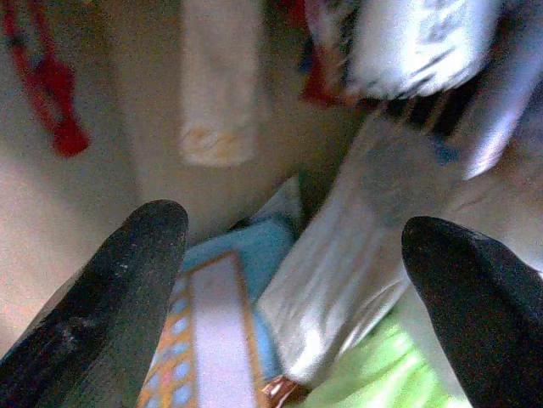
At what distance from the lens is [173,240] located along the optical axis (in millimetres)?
89

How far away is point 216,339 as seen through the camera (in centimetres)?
57.0

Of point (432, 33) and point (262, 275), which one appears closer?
point (432, 33)

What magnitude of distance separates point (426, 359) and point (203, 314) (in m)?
0.387

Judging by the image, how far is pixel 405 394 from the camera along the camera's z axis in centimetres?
35.1

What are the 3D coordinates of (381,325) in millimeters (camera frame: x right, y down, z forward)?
(124, 142, 400)

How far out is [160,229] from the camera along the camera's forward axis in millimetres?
81

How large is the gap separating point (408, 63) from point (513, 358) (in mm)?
72

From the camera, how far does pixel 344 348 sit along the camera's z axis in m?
0.432

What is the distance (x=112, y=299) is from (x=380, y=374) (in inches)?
15.12

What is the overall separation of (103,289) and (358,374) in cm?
39.7

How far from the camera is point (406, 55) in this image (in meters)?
0.091

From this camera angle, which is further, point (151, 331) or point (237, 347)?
point (237, 347)

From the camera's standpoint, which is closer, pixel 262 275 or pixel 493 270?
pixel 493 270

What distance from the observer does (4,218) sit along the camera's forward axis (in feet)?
1.084

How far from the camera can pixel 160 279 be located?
0.267ft

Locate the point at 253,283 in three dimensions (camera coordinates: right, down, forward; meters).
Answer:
(-0.037, 0.141, 0.612)

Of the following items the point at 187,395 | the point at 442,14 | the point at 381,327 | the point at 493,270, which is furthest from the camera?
the point at 187,395

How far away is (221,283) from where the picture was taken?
2.099 feet

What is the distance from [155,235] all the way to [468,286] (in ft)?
0.226

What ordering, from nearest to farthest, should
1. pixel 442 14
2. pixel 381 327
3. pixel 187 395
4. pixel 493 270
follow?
pixel 493 270
pixel 442 14
pixel 381 327
pixel 187 395

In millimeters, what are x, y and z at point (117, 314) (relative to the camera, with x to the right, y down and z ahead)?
(-28, 19, 60)

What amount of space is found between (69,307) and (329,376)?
438 millimetres
